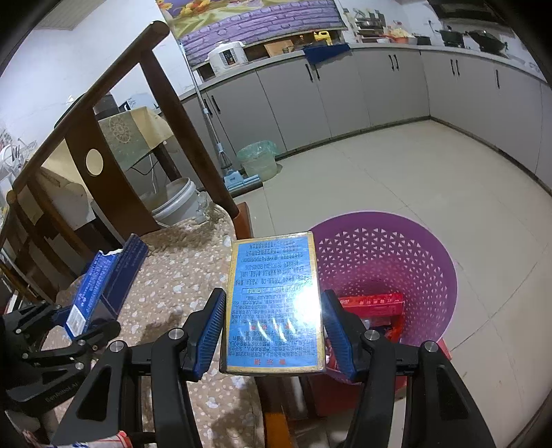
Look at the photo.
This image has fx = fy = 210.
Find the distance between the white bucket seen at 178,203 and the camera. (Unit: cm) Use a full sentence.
The white bucket seen at 178,203 has a depth from the camera of 86.1 cm.
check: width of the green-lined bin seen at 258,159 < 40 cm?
yes
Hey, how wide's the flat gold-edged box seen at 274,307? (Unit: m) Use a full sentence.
The estimated width of the flat gold-edged box seen at 274,307 is 0.051 m.
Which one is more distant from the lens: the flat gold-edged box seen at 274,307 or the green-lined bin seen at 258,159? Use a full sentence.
Comparing the green-lined bin seen at 258,159 and the flat gold-edged box seen at 274,307, the more distant object is the green-lined bin.
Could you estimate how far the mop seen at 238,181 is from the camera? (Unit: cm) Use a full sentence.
The mop seen at 238,181 appears at a camera distance of 131.2 cm.
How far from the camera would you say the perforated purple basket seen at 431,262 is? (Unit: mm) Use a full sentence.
From where the picture was taken, the perforated purple basket seen at 431,262 is about 215 mm away.
